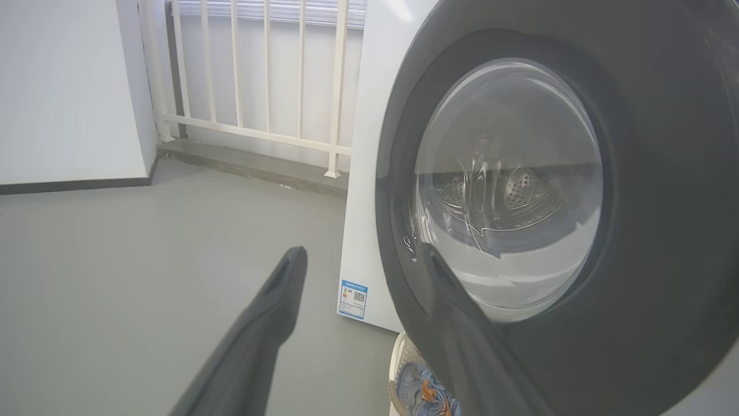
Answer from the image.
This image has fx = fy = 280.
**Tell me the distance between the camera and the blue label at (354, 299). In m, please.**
approx. 0.705 m

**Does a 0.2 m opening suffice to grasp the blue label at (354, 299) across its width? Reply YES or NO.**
YES

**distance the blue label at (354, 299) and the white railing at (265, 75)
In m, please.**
approx. 1.317 m

